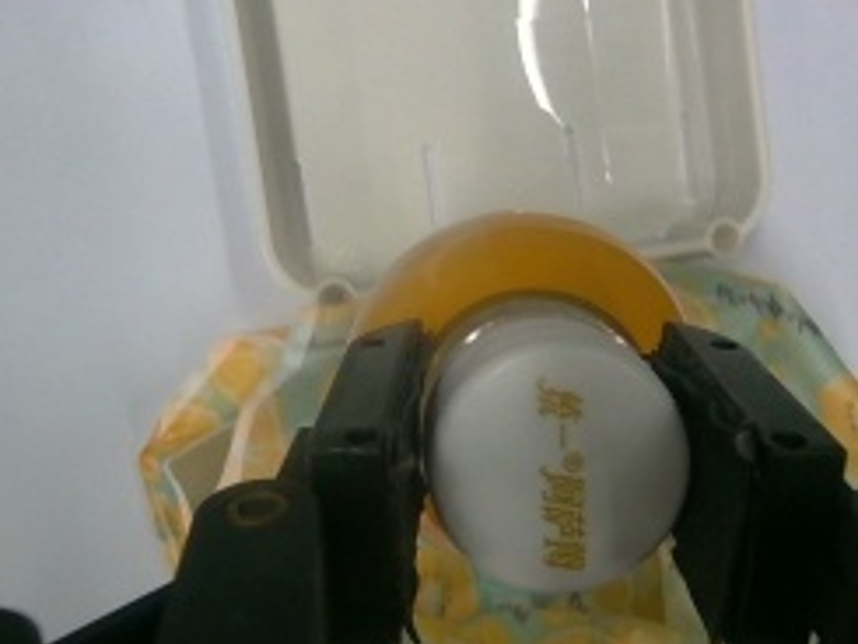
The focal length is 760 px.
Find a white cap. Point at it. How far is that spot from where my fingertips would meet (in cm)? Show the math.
Where the fingertips would meet: at (524, 397), depth ≈ 11.2 cm
White cap: at (555, 453), depth ≈ 9.0 cm
Ahead = object depth - fingertip depth = 9.0 - 11.2 = -2.2 cm
Right of the fingertips ≈ 0.2 cm
Down from the fingertips ≈ 0.5 cm
Straight-line distance = √(ahead² + right² + down²) = √((-2.2)² + 0.2² + 0.5²) = 2.3 cm
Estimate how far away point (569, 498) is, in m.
0.090
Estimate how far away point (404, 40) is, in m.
0.316
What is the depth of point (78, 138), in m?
0.300
